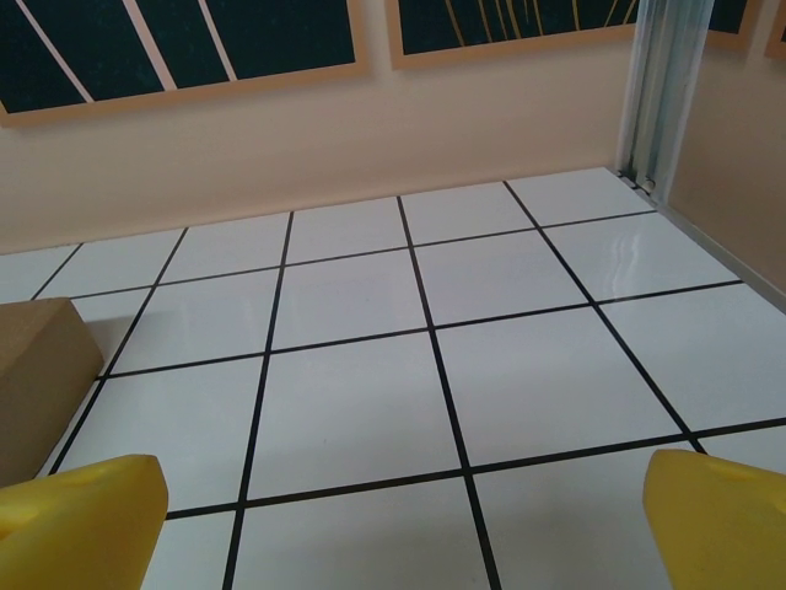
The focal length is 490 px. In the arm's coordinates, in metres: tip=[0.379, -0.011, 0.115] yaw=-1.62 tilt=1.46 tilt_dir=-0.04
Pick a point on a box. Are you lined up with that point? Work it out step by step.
Box: pixel (31, 381)
Going straight down, the gripper lands: below the image
Error right in the image ~ -0.193 m
Error up in the image ~ 0.123 m
Image right, in the arm's axes = (cos(yaw), sin(yaw)) = (cos(-1.62), sin(-1.62)) = (-0.049, -0.999)
Image up, in the arm's axes = (-sin(yaw), cos(yaw)) = (0.999, -0.049)
Move = error right * image right + error up * image up = -0.193 * (-0.049, -0.999) + 0.123 * (0.999, -0.049) = (0.132, 0.187) m
Goal = tip + move = (0.379, -0.011) + (0.132, 0.187) = (0.511, 0.176) m
Distance to move = sqrt(0.132**2 + 0.187**2) = 0.229 m
Lined up (within 0.02 m)? 0.229 >= 0.02, so no
